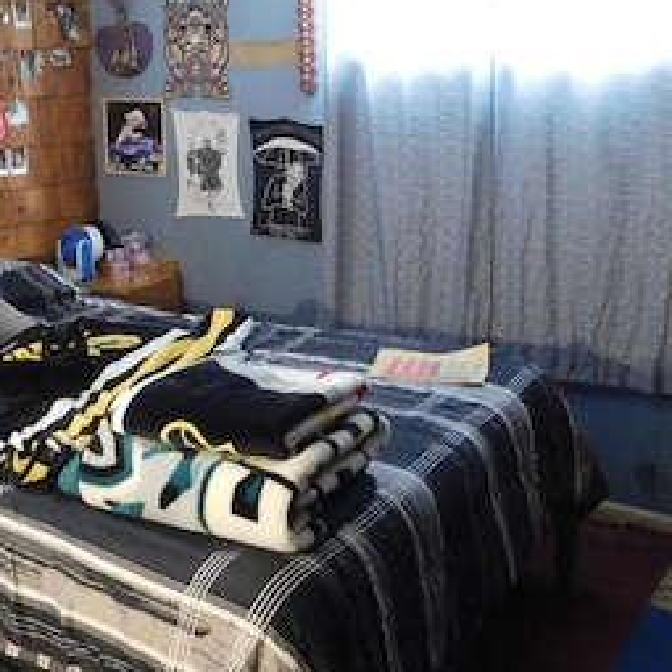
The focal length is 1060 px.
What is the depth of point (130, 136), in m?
4.13
